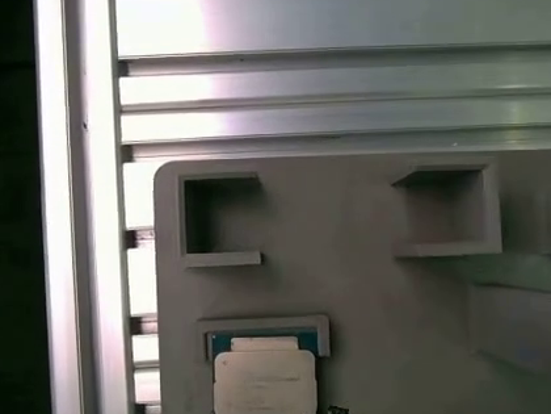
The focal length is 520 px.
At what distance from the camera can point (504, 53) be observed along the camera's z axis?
0.254 meters

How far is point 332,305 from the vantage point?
23.4 cm

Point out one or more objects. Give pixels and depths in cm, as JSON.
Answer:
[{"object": "cpu", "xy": [263, 394], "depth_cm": 21.5}, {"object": "fixture plate", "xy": [417, 338], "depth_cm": 23.4}]

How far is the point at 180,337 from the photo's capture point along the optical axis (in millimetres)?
232

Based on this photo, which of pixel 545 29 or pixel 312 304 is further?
pixel 545 29

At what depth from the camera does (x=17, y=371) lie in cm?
104.3

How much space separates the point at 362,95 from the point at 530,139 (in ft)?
0.277

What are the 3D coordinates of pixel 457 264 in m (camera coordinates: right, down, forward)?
(0.084, 0.027, 0.237)

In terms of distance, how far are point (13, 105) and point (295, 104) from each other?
1.015 metres

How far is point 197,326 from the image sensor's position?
0.727 feet

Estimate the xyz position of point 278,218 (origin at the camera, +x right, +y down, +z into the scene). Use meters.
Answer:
(0.002, 0.006, 0.238)

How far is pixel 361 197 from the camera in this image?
0.783 feet

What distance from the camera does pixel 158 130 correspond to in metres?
0.247

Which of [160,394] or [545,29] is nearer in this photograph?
[160,394]

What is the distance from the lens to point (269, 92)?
0.249m

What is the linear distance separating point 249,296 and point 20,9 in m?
1.101

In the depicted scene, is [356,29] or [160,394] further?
[356,29]

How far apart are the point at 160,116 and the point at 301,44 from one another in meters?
0.074
